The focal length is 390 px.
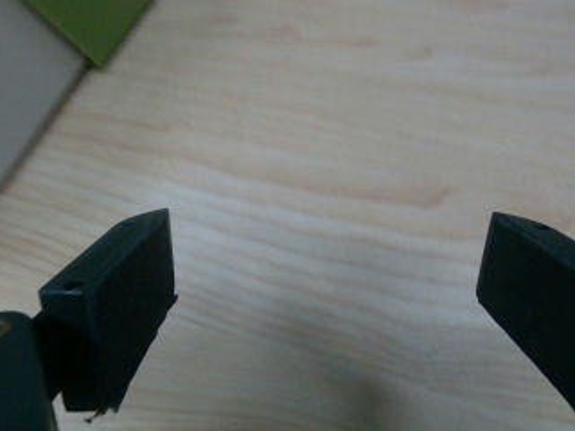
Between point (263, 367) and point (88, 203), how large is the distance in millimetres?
100

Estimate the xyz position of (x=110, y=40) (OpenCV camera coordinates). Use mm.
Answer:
(-95, -94, 209)

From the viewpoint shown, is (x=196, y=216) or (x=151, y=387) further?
(x=196, y=216)

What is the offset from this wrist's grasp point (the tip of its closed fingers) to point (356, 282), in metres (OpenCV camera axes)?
(0.018, 0.019, 0.036)

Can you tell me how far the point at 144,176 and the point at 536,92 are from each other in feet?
0.670

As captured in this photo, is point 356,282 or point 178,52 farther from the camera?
point 178,52

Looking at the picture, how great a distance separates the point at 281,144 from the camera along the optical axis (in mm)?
184

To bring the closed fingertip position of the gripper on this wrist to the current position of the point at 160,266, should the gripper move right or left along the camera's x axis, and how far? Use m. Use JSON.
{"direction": "left", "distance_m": 0.036}

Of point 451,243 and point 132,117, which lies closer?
point 451,243

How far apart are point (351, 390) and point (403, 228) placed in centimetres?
6.7

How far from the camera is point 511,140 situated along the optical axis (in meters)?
0.188

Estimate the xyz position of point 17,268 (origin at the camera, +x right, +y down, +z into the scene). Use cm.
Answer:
(-10.4, 2.0, 14.9)

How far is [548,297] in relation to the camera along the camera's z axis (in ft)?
0.234

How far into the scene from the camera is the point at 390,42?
22.8 cm

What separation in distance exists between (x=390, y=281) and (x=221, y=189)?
80 mm

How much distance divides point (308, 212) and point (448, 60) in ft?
0.432

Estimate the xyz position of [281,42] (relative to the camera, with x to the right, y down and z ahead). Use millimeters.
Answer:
(-4, -100, 226)

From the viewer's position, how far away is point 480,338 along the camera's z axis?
5.43 inches

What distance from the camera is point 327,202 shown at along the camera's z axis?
168 millimetres

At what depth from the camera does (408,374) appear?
0.131 meters

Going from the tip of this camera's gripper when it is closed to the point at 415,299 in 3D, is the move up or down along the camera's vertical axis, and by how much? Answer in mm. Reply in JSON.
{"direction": "down", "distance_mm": 25}

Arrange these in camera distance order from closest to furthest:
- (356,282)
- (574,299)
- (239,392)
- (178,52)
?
1. (574,299)
2. (239,392)
3. (356,282)
4. (178,52)

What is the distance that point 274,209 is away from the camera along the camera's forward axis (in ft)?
0.543

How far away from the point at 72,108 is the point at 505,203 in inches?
8.26

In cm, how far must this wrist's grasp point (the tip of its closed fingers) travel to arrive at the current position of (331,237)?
4.7

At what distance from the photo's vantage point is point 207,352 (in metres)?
0.134

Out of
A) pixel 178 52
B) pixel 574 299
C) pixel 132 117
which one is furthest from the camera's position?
pixel 178 52
